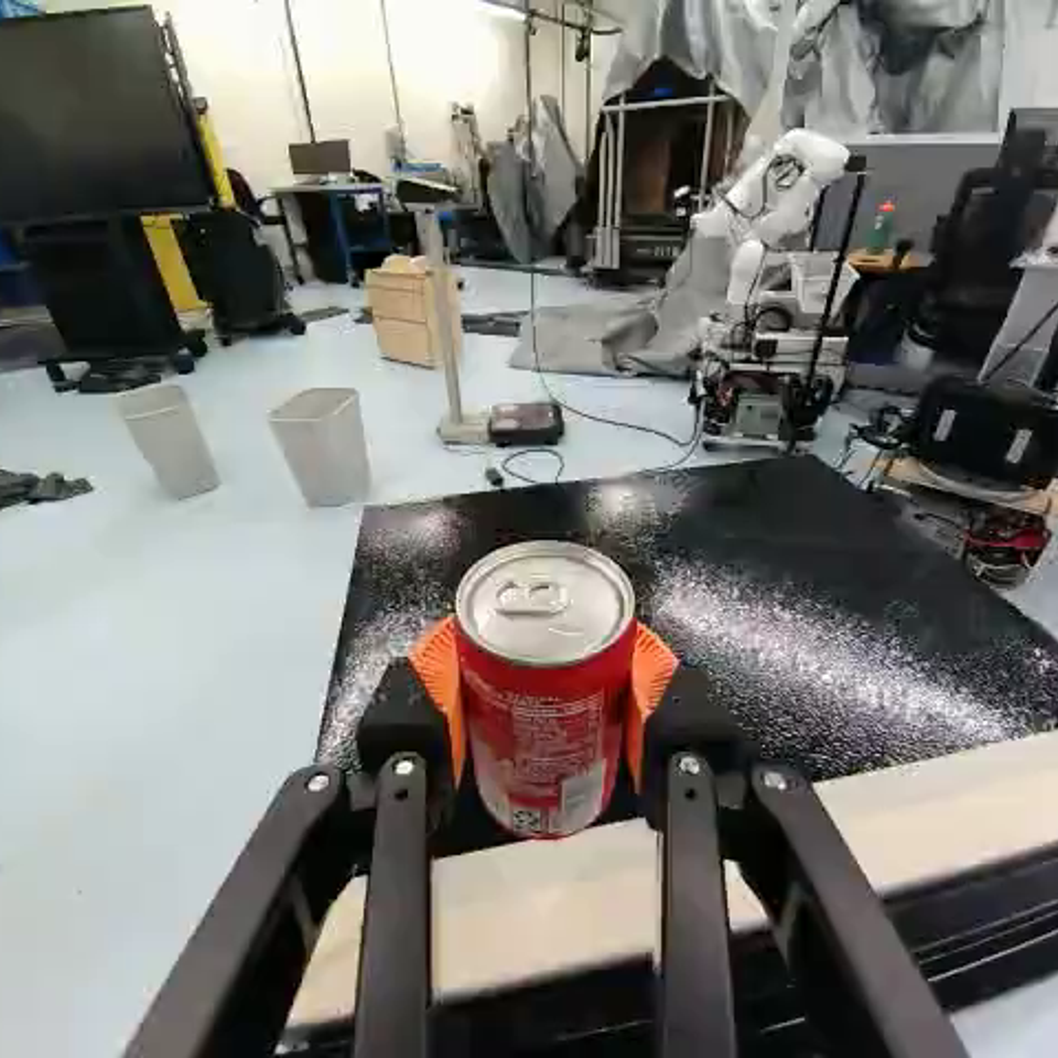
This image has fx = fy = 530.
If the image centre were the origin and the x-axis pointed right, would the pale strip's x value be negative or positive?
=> positive
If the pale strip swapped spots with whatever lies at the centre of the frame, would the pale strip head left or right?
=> left
